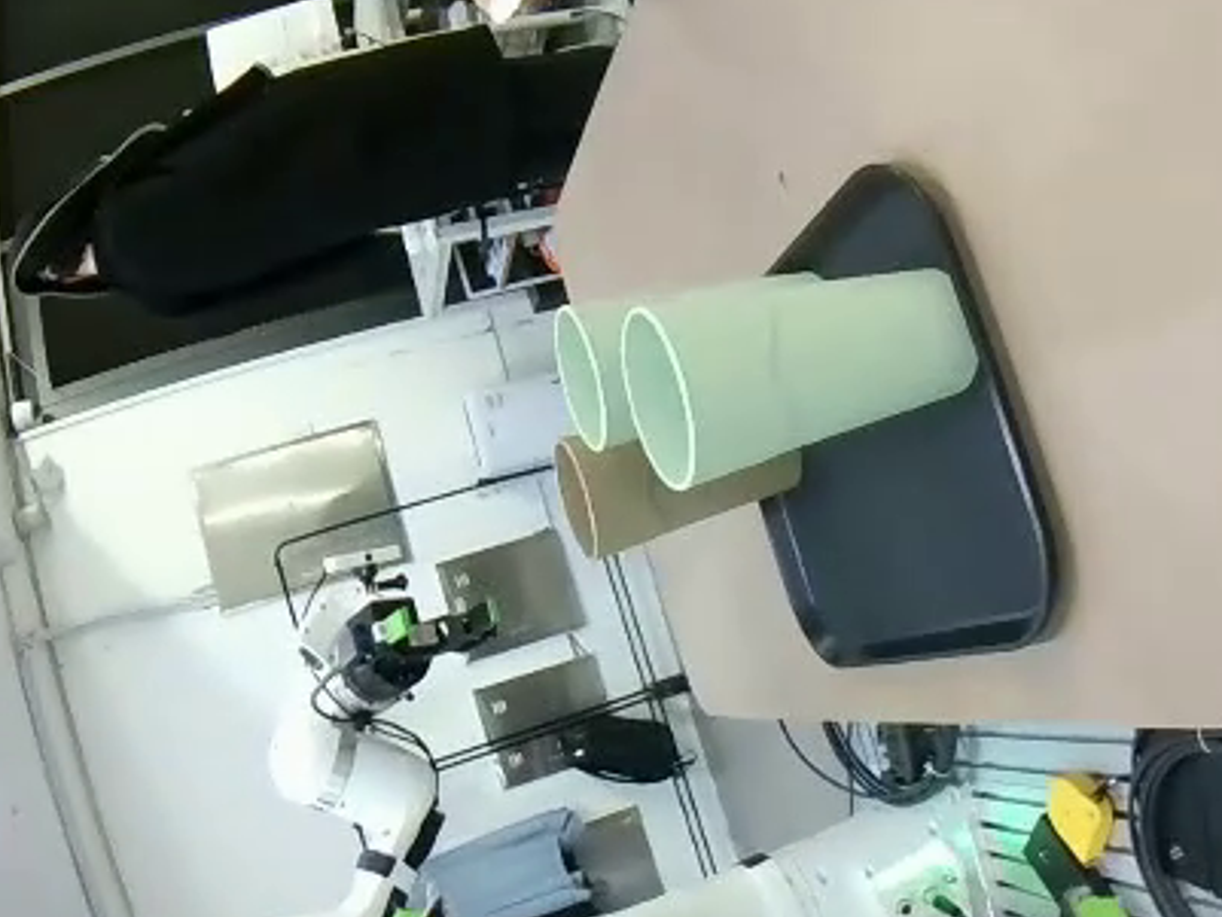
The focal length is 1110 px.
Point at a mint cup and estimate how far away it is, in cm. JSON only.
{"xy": [760, 370], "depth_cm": 47.5}
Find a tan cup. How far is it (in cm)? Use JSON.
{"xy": [617, 498], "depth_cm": 70.4}
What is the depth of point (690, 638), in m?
1.165
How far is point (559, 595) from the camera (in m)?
4.226
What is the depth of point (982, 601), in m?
0.595
